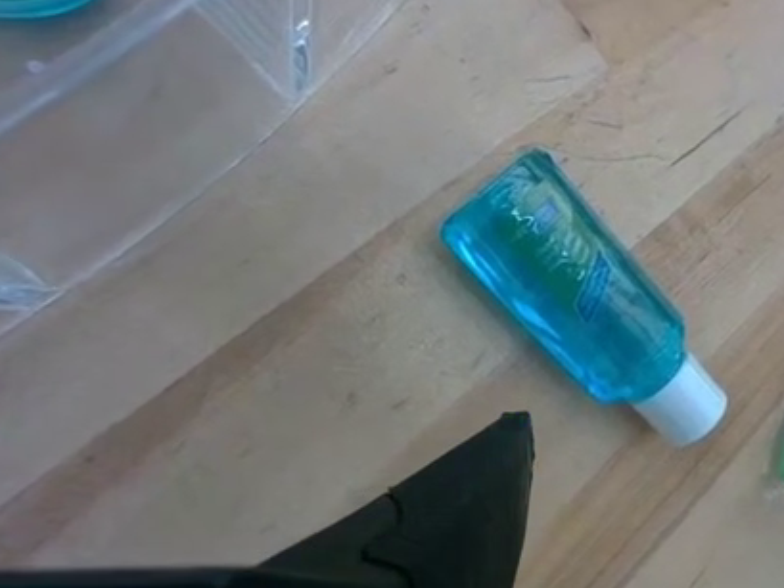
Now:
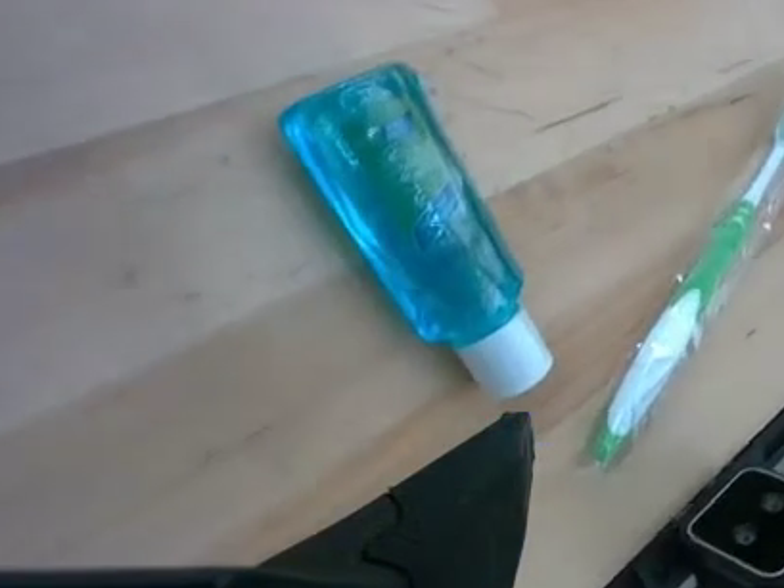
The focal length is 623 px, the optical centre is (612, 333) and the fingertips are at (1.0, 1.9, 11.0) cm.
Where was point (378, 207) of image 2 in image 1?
[539, 290]
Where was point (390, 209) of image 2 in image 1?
[550, 290]
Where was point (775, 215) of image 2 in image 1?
out of view
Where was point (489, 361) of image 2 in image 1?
[667, 411]
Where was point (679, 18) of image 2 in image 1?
out of view
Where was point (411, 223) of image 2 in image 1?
[572, 299]
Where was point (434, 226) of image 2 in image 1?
[593, 298]
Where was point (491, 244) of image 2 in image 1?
[646, 296]
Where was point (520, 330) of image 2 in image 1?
[691, 374]
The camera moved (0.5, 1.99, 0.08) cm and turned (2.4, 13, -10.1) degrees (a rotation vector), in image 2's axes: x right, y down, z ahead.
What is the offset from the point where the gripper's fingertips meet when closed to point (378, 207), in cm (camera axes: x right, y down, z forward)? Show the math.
In image 1: (539, 290)
Lens distortion: small
With the camera's turn undone = (539, 290) rotated by (-2.4, -13, 10.1) degrees = (397, 289)
Shift in y = 289 − 207 = 82 px
Pixels from centre = 289 − 333 = -44 px
Depth = (focal length × move down − pixels from centre × move ahead) ÷ shift = (623 × 1.99 − (-44) × 0.08) ÷ 82 = (1239.77 − (-3.52)) ÷ 82 = 1243.29 ÷ 82 = 15.2 cm
Right of the camera = (x − centre x) × depth ÷ focal length = (378 − 612) × 15.2 ÷ 623 = -5.7 cm
Down from the camera = (y − centre y) × depth ÷ focal length = (207 − 333) × 15.2 ÷ 623 = -3.1 cm
Offset = (right, down, depth) − fingertips = (-5.7, -3.1, 15.2) − (1.0, 1.9, 11.0) = (-6.7, -5.0, 4.2) cm
Between the fingers? no
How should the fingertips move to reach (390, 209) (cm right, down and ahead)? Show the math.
In image 1: (550, 290)
Lens distortion: small
With the camera's turn undone = (550, 290) rotated by (-2.4, -13, 10.1) degrees = (409, 291)
Shift in y = 291 − 209 = 82 px
Pixels from centre = 291 − 333 = -42 px
Depth = (focal length × move down − pixels from centre × move ahead) ÷ shift = (623 × 1.99 − (-42) × 0.08) ÷ 82 = (1239.77 − (-3.36)) ÷ 82 = 1243.13 ÷ 82 = 15.2 cm
Right of the camera = (x − centre x) × depth ÷ focal length = (390 − 612) × 15.2 ÷ 623 = -5.4 cm
Down from the camera = (y − centre y) × depth ÷ focal length = (209 − 333) × 15.2 ÷ 623 = -3.0 cm
Offset = (right, down, depth) − fingertips = (-5.4, -3.0, 15.2) − (1.0, 1.9, 11.0) = (-6.4, -4.9, 4.2) cm
Between the fingers? no
